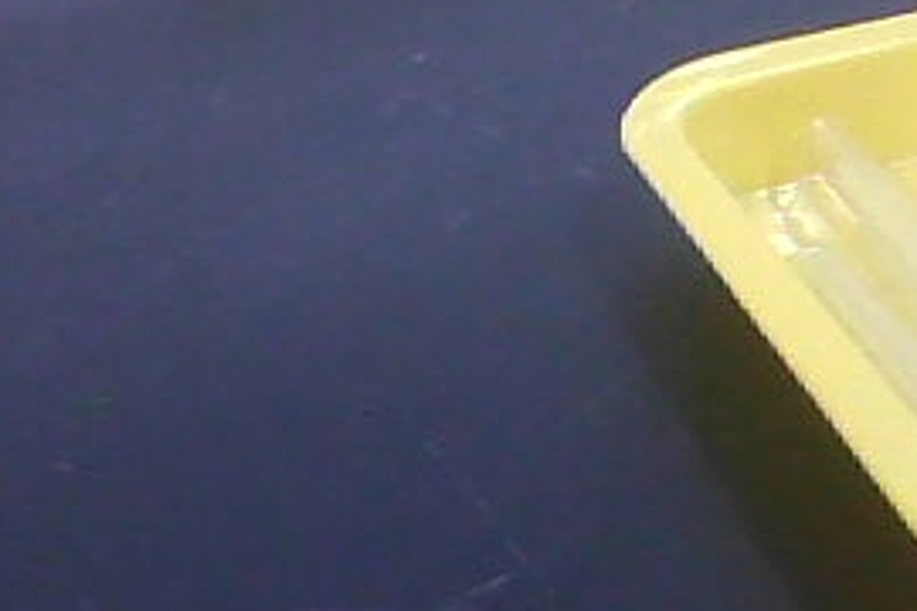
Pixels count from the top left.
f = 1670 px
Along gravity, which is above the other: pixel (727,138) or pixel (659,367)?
Pixel (727,138).

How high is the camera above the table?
9.2 inches.

